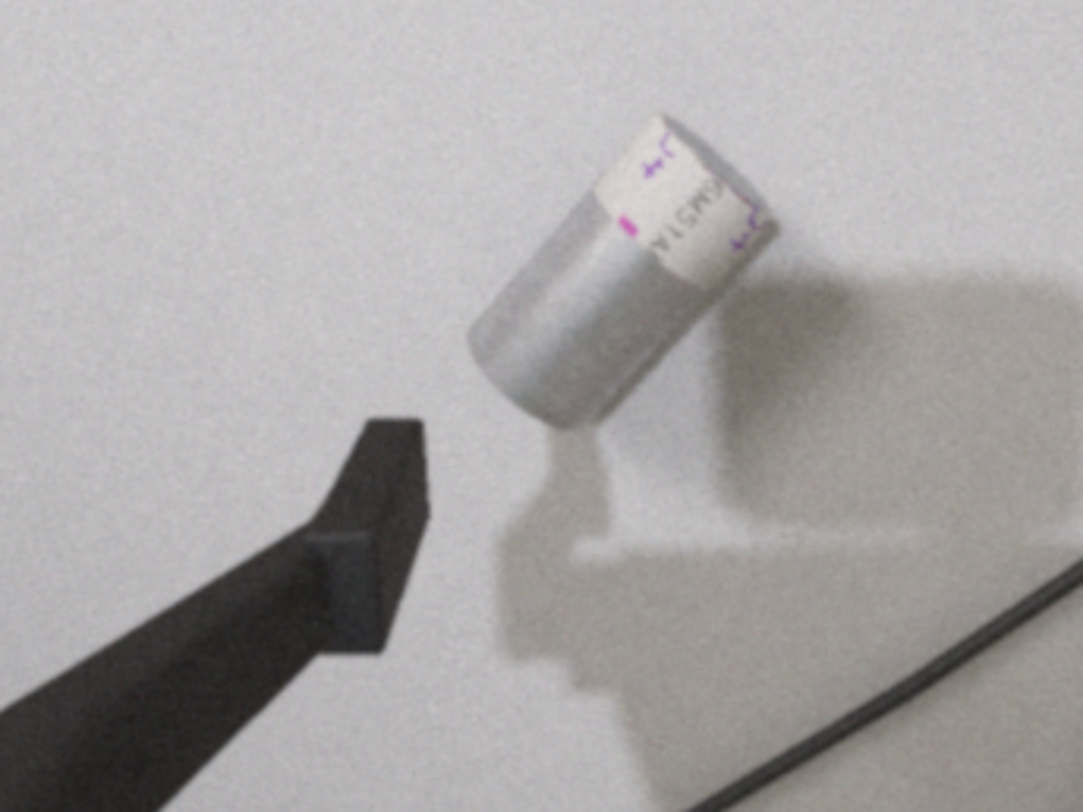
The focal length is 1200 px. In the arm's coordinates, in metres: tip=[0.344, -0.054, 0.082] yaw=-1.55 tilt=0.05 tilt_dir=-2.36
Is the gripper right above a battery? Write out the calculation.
Battery: at (618, 275)
Going straight down, the gripper lands at: (776, 231)
Error right in the picture ≈ -0.029 m
Error up in the picture ≈ 0.001 m
Picture right, in the arm's axes = (cos(yaw), sin(yaw)) = (cos(-1.55), sin(-1.55)) = (0.021, -1.000)
Picture up, in the arm's axes = (-sin(yaw), cos(yaw)) = (1.000, 0.021)
Move = error right × picture right + error up × picture up = -0.029 × (0.021, -1.000) + 0.001 × (1.000, 0.021) = (0.000, 0.029) m
New position = tip + move = (0.344, -0.054) + (0.000, 0.029) = (0.344, -0.025) m
Distance to move = √(0.000² + 0.029²) = 0.029 m
Lined up (within 0.02 m)? 0.029 ≥ 0.02, so no
